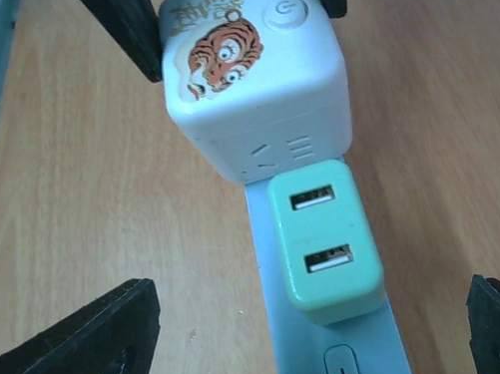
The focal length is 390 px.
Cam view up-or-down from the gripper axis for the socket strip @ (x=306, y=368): Down.
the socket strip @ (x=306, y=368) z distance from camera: 12.7 centimetres.
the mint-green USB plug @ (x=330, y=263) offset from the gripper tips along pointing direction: 0.9 centimetres.
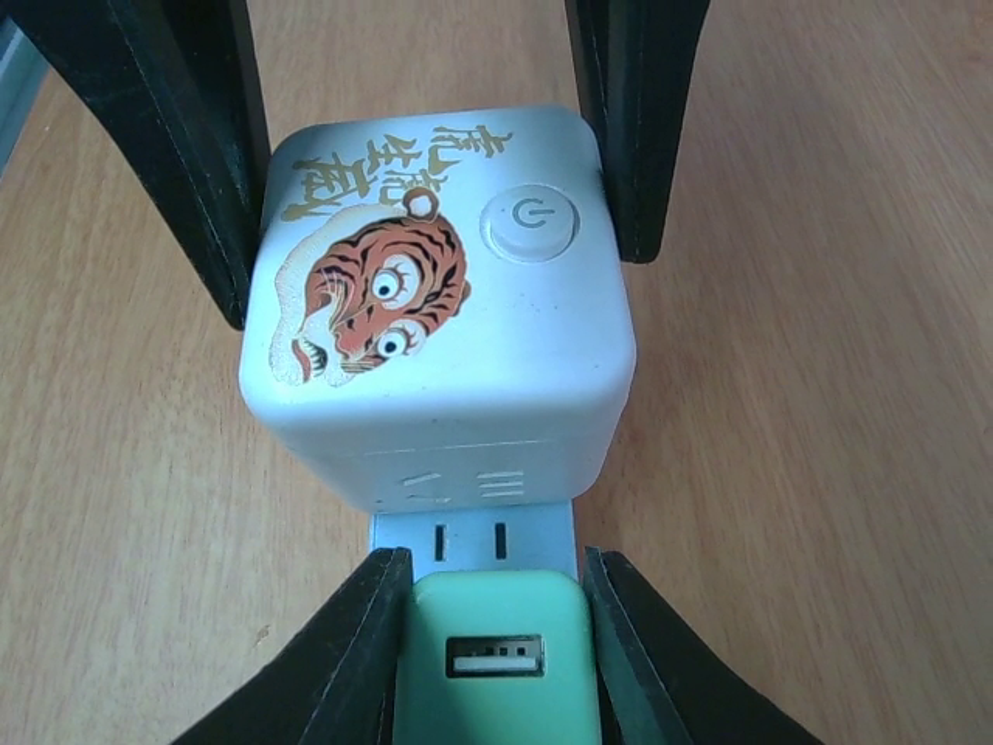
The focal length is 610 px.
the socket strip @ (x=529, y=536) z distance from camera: 11.9 centimetres.
